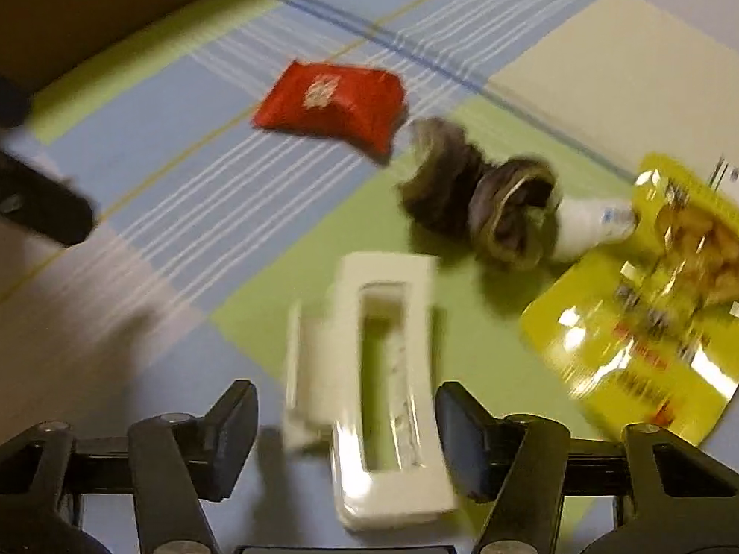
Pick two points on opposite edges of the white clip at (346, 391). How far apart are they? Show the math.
True size ≈ 3.6 cm
Opposite edges: (286, 397), (430, 384)
Size in pixels = sqrt((430 - 286)^2 + (397 - 384)^2) = 145 px
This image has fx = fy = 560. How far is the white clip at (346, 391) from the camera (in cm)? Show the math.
Distance = focal length * true size / size in pixels = 560 * 3.6 / 145 = 13.9 cm
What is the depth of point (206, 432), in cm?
9.8
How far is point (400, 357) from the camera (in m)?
0.144
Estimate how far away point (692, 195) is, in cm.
18.2
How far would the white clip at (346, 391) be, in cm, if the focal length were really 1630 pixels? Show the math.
Distance = focal length * true size / size in pixels = 1630 * 3.6 / 145 = 40.5 cm
